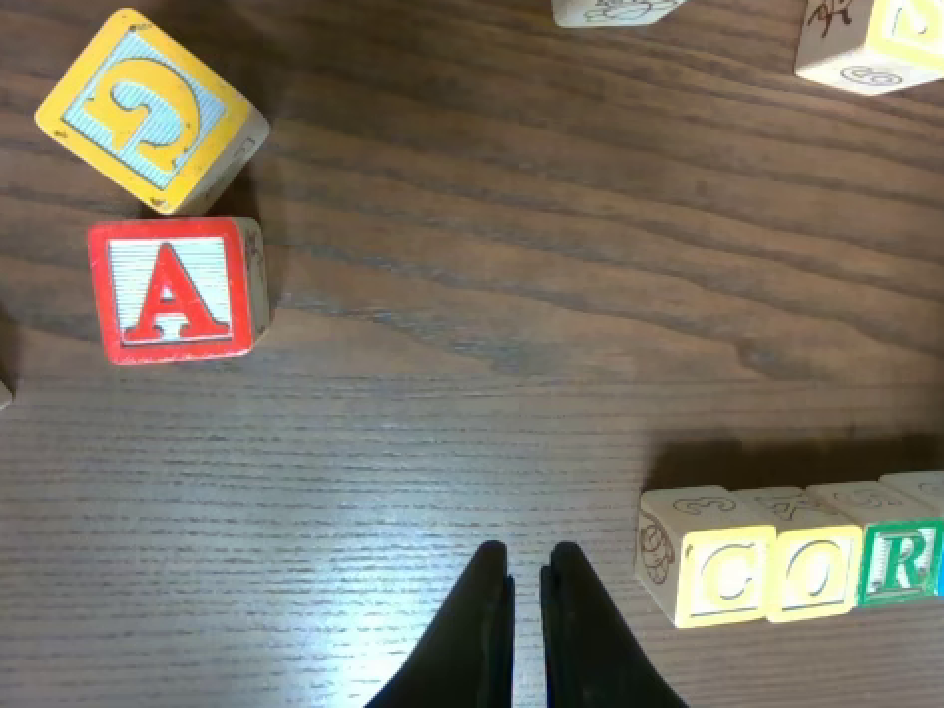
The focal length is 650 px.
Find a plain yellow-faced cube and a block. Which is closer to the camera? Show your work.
Plain yellow-faced cube: pixel (707, 535), depth ≈ 18.2 cm
Block: pixel (140, 110), depth ≈ 12.9 cm
Compare the depths: 12.9 < 18.2
Closer: block
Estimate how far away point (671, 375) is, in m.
0.20
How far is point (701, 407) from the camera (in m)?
0.21
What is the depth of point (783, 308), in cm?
20.8
